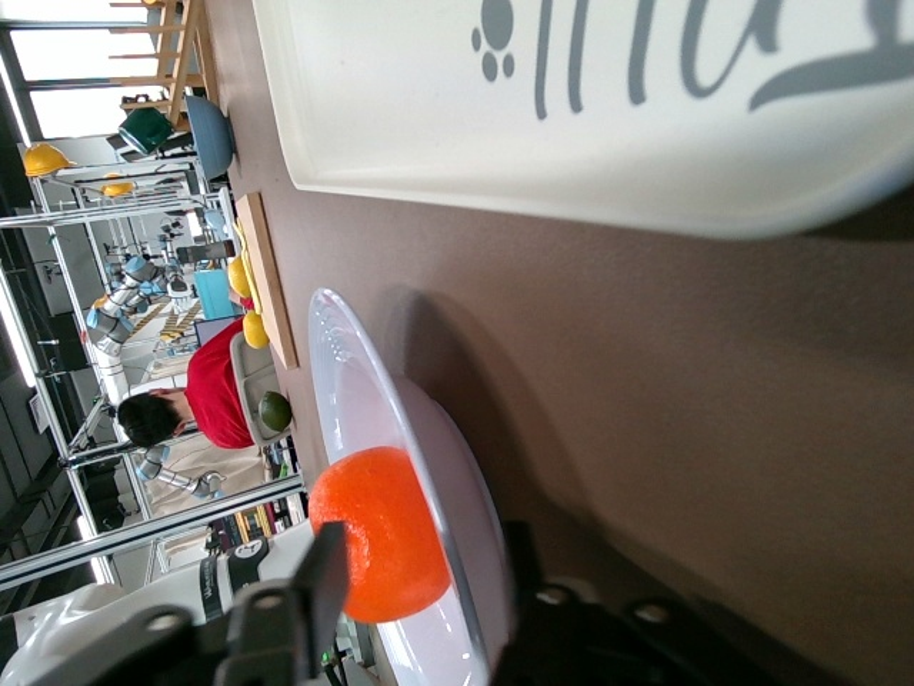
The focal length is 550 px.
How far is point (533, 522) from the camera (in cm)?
17.2
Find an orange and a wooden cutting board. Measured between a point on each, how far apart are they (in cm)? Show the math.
Orange: at (369, 492), depth ≈ 20.5 cm
Wooden cutting board: at (252, 217), depth ≈ 72.3 cm
Difference in the image plane ≈ 32.7 cm
Depth difference = 72.3 − 20.5 = 51.8 cm
Total distance = √(difference in the image plane² + depth difference²) = √(32.7² + 51.8²) = 61.3 cm
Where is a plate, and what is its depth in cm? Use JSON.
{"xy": [452, 642], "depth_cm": 24.8}
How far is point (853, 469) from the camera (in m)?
0.074
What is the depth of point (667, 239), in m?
0.096
